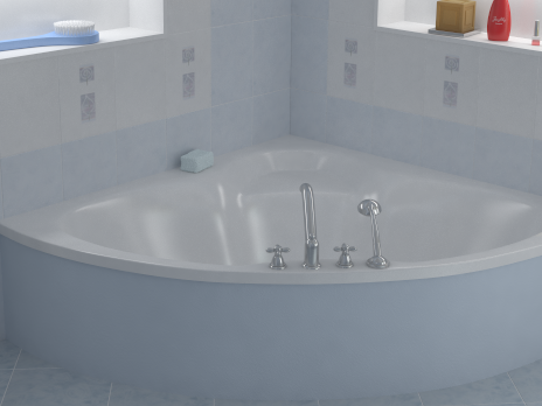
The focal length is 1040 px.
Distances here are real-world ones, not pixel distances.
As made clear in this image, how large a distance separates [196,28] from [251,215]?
0.78 metres

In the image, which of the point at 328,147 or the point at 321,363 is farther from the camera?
the point at 328,147

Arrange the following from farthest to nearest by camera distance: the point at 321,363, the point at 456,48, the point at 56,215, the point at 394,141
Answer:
the point at 394,141 → the point at 456,48 → the point at 56,215 → the point at 321,363

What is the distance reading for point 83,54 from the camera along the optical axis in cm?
375

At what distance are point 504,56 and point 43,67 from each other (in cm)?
170

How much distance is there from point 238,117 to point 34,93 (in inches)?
41.9

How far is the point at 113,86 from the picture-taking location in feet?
12.8

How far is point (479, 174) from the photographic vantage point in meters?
4.10

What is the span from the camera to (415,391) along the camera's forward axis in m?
3.43

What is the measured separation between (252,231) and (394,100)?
804 millimetres

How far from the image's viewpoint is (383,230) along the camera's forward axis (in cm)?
414

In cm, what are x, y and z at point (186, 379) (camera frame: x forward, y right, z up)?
(340, -27, -57)

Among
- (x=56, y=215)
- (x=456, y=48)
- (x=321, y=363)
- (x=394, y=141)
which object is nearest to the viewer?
(x=321, y=363)

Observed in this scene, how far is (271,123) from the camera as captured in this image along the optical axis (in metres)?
4.62

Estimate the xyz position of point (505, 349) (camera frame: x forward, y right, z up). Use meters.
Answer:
(3.52, 0.80, -0.50)

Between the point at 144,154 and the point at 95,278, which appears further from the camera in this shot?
the point at 144,154

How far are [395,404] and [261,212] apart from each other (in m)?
1.13

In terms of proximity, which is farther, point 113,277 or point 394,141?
point 394,141

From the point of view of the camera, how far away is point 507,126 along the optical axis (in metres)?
3.96

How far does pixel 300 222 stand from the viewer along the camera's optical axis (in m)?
4.24

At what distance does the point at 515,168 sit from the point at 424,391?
103cm

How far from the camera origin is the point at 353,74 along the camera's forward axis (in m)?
4.40

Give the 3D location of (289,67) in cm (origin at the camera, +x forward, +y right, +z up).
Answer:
(462, 8, 61)
